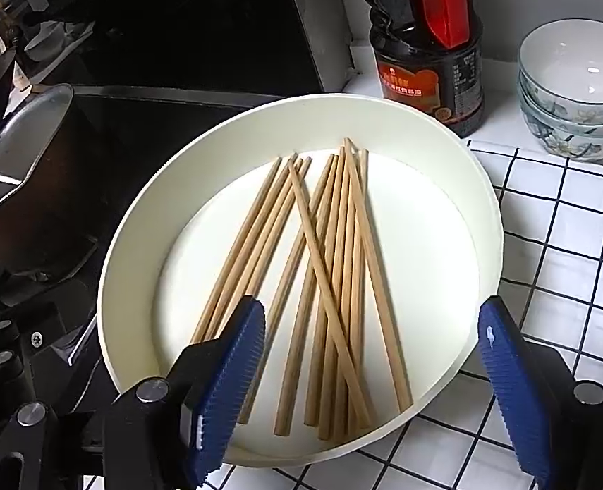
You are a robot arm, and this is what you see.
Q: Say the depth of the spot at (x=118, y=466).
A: 6.5 centimeters
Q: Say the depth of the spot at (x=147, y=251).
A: 36.2 centimeters
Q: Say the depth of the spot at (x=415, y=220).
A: 32.2 centimeters
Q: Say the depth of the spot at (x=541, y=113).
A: 29.1 centimeters
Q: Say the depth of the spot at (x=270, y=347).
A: 30.1 centimeters
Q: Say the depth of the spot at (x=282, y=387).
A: 28.1 centimeters
